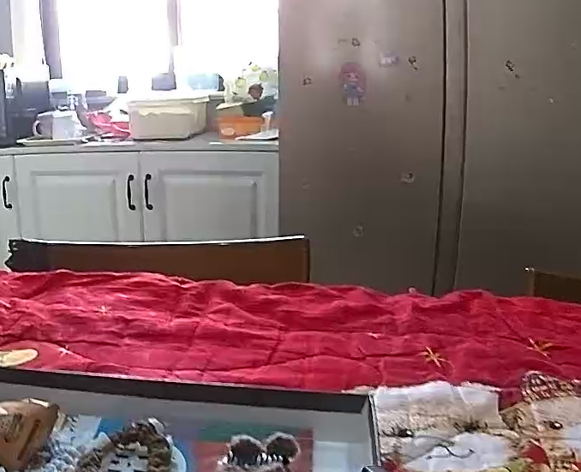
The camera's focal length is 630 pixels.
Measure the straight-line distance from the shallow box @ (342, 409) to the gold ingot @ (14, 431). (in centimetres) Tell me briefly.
A string stretched from the shallow box @ (342, 409) to the gold ingot @ (14, 431) would measure 23 cm.
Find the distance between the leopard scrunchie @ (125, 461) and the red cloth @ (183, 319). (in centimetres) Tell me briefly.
From the leopard scrunchie @ (125, 461) to the red cloth @ (183, 319) it is 27 cm.
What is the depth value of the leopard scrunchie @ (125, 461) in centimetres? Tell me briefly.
From the viewpoint of this photo, the leopard scrunchie @ (125, 461) is 38 cm away.
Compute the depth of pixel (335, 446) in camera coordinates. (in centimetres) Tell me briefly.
From the lens, pixel (335, 446) is about 43 cm away.
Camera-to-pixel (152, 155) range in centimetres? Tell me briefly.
Pixel (152, 155) appears at a camera distance of 194 cm.
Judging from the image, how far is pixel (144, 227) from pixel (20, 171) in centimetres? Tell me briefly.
The segment joining pixel (144, 227) and pixel (20, 171) has a length of 47 cm.
